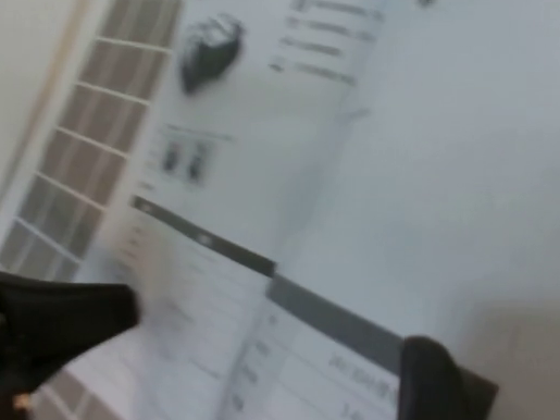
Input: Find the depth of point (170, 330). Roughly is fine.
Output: Looks like 33 cm.
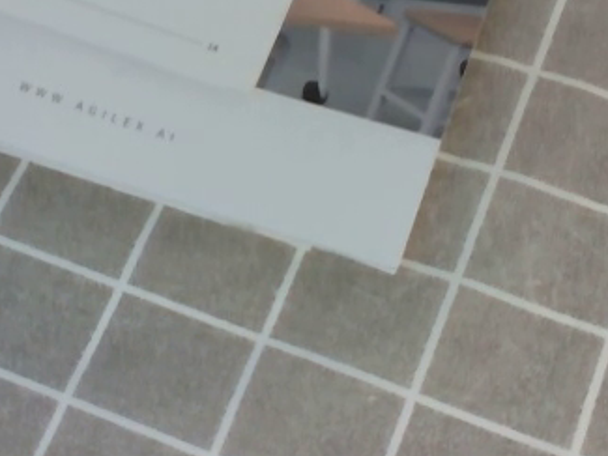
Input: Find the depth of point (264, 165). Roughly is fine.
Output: Looks like 36 cm.
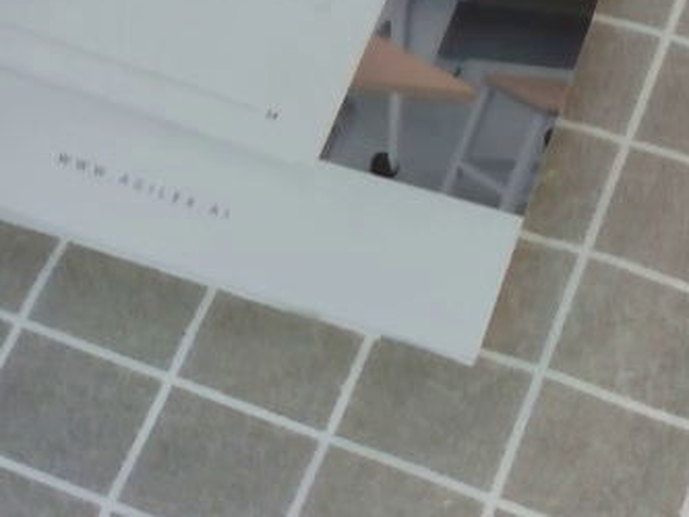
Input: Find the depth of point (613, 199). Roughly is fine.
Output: Looks like 37 cm.
